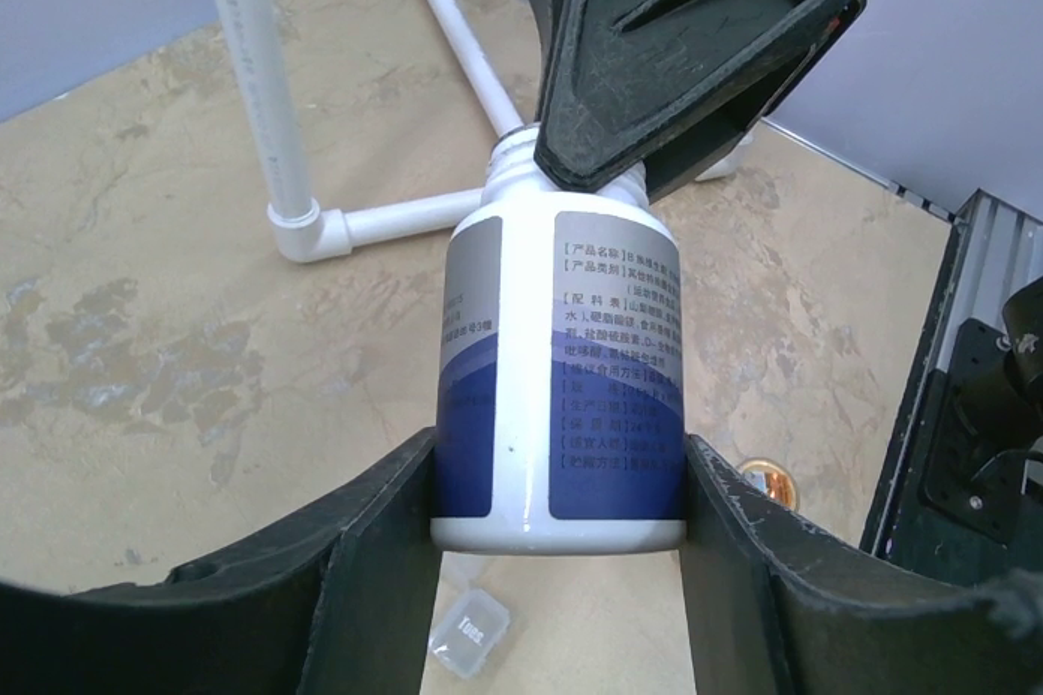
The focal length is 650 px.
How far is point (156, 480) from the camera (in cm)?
37.3
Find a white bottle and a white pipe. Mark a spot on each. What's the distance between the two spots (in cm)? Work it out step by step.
White bottle: at (558, 459), depth ~ 11.0 cm
White pipe: at (280, 155), depth ~ 39.0 cm
Difference across the image ~ 22.7 cm
Depth difference = 39.0 - 11.0 = 28.0 cm
Total distance = sqrt(difference across the image**2 + depth difference**2) = sqrt(22.7**2 + 28.0**2) = 36.0 cm
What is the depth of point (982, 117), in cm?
63.2
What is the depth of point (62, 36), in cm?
51.4
